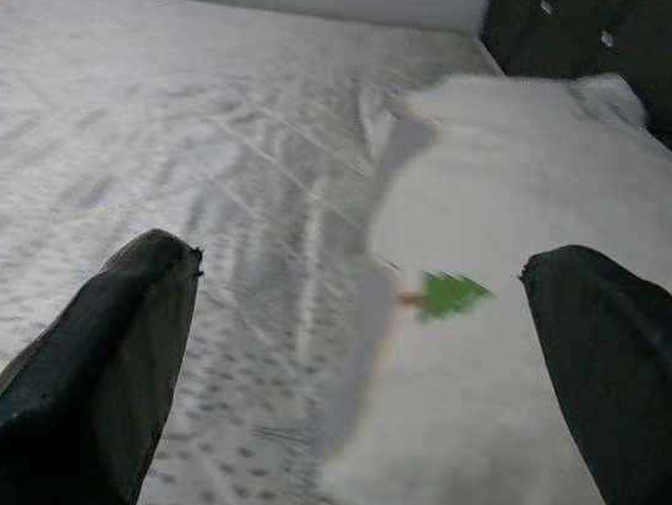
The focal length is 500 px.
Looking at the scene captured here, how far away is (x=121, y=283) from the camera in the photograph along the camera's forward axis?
0.239 ft

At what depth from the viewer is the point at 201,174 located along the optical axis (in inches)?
25.35

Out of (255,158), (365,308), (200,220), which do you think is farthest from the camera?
(255,158)

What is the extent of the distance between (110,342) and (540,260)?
3.17 inches

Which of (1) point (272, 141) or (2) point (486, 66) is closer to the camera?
(1) point (272, 141)

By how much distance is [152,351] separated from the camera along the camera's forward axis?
0.075 m

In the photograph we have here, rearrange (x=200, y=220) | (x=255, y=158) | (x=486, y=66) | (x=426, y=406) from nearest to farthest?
(x=426, y=406) → (x=200, y=220) → (x=255, y=158) → (x=486, y=66)

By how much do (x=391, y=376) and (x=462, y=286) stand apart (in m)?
0.075

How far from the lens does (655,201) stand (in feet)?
1.194

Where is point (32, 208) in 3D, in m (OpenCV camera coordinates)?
(-0.336, -0.048, 0.543)

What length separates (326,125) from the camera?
0.809m

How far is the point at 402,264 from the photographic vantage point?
37.4 cm

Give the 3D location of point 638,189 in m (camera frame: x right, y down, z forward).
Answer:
(0.224, -0.047, 0.375)

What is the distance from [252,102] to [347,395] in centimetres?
63.4

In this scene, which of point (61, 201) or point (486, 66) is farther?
point (486, 66)

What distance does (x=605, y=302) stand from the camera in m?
0.079

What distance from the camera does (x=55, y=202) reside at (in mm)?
557

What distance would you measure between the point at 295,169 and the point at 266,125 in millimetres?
139

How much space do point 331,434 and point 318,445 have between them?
0.047 metres

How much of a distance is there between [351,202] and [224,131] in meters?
0.246

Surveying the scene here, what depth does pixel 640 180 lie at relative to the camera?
38.6 cm

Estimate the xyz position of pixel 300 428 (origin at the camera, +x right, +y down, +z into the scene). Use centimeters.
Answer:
(-2.7, 13.3, 38.2)

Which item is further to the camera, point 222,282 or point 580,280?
point 222,282
